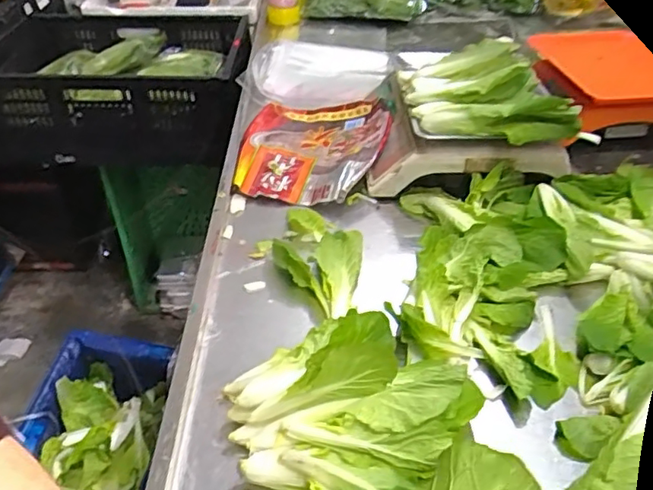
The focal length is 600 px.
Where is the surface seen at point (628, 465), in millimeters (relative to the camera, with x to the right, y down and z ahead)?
(270, 197, 537)

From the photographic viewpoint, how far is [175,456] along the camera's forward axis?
1.927ft

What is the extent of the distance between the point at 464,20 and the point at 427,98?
0.862m

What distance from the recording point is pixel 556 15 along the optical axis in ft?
5.576

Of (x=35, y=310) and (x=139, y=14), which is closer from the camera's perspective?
(x=139, y=14)

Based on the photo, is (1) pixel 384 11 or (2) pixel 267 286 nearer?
(2) pixel 267 286

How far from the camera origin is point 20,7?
1.633 m

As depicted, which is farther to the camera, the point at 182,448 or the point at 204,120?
the point at 204,120

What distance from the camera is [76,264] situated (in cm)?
197.2

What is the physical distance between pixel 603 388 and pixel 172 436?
45.8 centimetres

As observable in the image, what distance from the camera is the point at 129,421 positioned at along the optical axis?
91.3 centimetres

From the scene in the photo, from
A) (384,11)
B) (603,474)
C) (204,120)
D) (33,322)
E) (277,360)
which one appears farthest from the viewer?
(33,322)

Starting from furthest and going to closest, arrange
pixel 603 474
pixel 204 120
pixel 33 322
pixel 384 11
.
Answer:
pixel 33 322 → pixel 384 11 → pixel 204 120 → pixel 603 474

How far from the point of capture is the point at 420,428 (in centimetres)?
54.6

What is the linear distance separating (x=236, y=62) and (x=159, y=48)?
0.786 feet

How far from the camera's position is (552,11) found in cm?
170.1

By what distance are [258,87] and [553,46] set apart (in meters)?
0.608

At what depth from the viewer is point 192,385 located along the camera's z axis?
66.3cm

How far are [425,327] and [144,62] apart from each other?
1.124 meters

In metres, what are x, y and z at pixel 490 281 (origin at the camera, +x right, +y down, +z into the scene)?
(0.205, 0.045, 0.749)

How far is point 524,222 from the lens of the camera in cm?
83.0

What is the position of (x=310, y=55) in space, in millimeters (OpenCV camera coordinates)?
(-36, -426, 1347)

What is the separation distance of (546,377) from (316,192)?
0.437m
